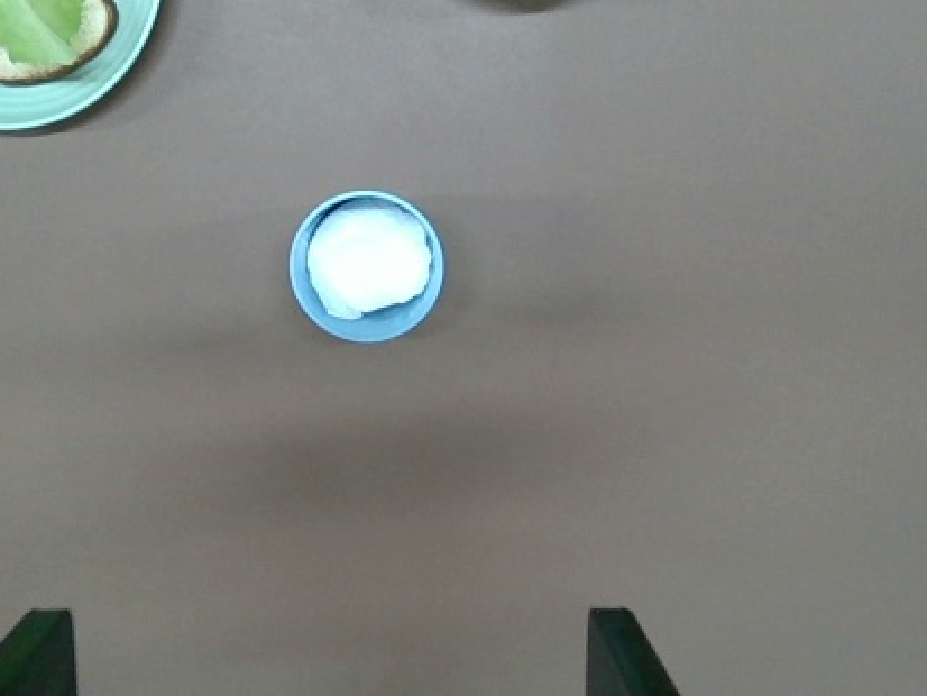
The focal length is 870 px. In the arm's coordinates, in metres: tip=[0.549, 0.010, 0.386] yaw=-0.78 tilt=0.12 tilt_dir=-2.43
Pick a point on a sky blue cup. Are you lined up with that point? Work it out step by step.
Sky blue cup: pixel (384, 324)
Spot straight below the gripper: (376, 286)
Gap right in the picture: about 0.005 m
Gap up in the picture: about -0.023 m
Picture right, in the arm's axes = (cos(yaw), sin(yaw)) = (cos(-0.78), sin(-0.78)) = (0.711, -0.703)
Picture up, in the arm's axes = (-sin(yaw), cos(yaw)) = (0.703, 0.711)
Move = gap right * picture right + gap up * picture up = 0.005 * (0.711, -0.703) + (-0.023) * (0.703, 0.711) = (-0.013, -0.020) m
Goal = tip + move = (0.549, 0.010) + (-0.013, -0.020) = (0.536, -0.010) m
Length of the move = sqrt((-0.013)^2 + (-0.020)^2) = 0.024 m
Lined up (within 0.02 m)? 0.024 >= 0.02, so no
